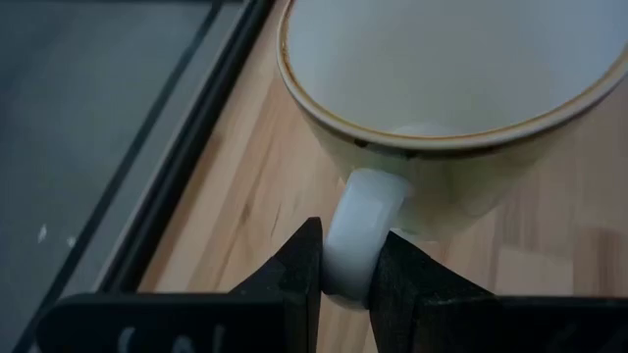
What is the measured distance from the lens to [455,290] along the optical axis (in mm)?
60

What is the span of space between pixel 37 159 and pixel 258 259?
1.906m

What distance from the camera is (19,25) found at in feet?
6.983

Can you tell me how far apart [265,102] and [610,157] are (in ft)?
0.892

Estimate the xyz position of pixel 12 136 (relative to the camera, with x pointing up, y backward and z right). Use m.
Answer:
(0.228, -1.675, -1.621)

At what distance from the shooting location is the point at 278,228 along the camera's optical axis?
246 mm

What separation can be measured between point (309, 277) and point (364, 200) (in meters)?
0.027

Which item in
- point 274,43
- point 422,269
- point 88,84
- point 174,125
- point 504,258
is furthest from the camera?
point 88,84

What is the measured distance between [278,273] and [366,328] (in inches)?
6.45

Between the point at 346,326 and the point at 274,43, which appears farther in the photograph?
the point at 274,43

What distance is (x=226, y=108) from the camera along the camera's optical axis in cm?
30.7

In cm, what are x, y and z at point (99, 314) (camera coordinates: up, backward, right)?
(-1.5, -3.4, -2.4)

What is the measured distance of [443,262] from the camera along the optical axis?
213 mm

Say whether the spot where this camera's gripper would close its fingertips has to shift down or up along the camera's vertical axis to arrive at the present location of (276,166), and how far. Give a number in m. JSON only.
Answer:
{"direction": "up", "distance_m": 0.030}

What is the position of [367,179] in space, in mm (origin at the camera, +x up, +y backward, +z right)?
(0, -85, 14)

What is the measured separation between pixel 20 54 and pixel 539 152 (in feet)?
9.238

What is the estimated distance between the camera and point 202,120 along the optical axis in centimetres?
29.1

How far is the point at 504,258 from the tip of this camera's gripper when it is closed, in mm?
152

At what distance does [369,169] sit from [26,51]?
2.761m

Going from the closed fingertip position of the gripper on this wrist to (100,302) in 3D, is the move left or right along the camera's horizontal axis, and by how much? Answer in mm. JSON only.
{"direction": "left", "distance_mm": 34}

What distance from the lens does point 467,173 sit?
7.5cm

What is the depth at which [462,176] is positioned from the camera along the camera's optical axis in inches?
2.99

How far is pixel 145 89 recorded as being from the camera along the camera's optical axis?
1627 mm

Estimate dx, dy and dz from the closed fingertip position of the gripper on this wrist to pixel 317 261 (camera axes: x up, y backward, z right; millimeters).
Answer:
(-1, 33, -10)

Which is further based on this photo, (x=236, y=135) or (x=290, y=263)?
(x=236, y=135)

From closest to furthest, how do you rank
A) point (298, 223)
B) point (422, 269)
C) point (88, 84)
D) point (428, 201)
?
point (422, 269) < point (428, 201) < point (298, 223) < point (88, 84)

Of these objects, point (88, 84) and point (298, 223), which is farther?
point (88, 84)
